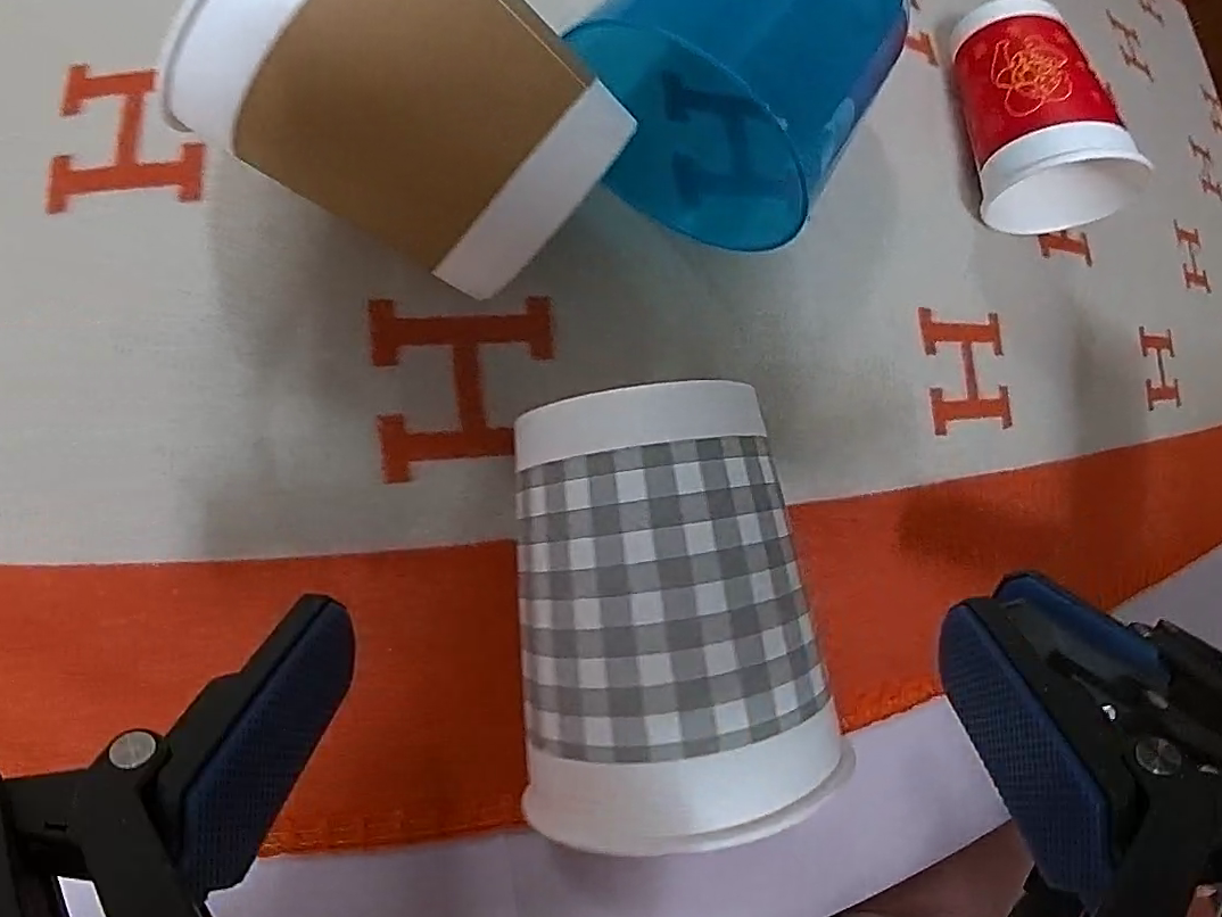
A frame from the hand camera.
Jaw opening for the checked cup seen at [670, 619] (cm)? Just the number.
5.7
Measure the brown-sleeved cup seen at [382, 77] to the blanket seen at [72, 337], straight line. (in cm) Just the number.
10.2
Need depth of the brown-sleeved cup seen at [382, 77] from the camera. (in cm) Just the number.
10.9
